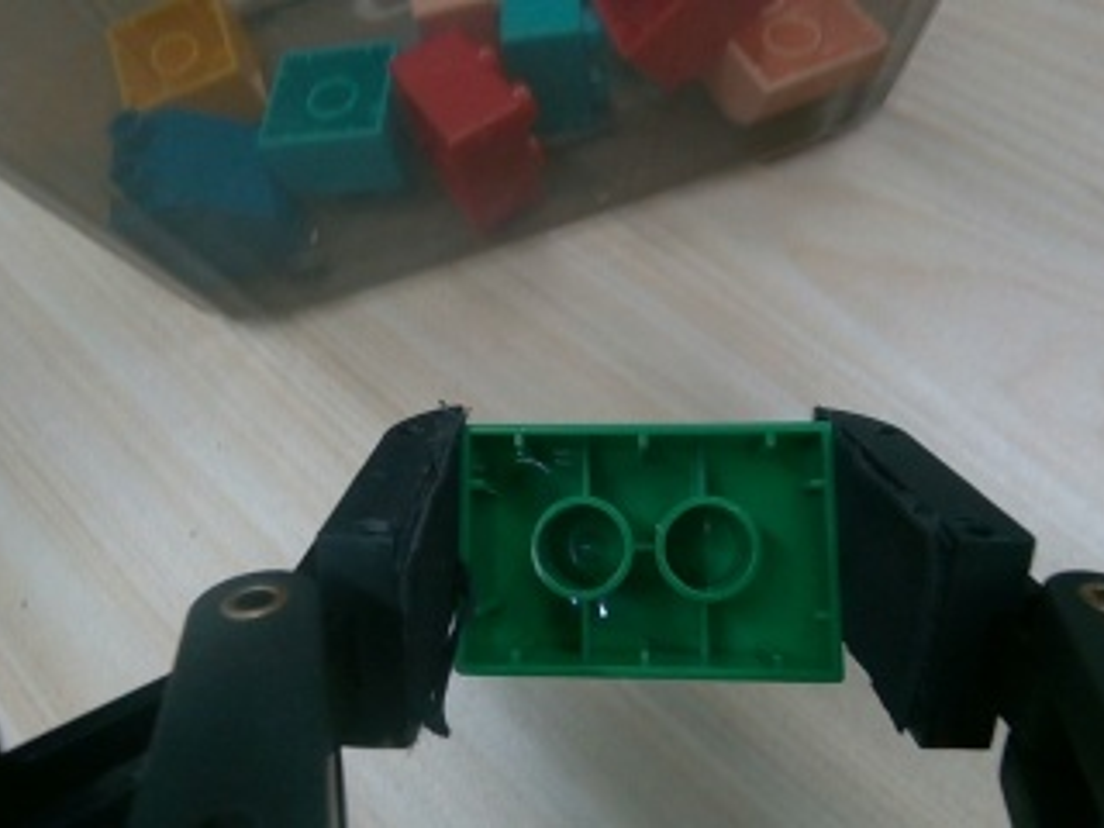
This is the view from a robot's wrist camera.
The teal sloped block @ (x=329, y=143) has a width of 2.3 centimetres.
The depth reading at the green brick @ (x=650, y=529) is 9.2 centimetres.
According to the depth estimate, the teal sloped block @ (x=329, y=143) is 14.0 centimetres from the camera.
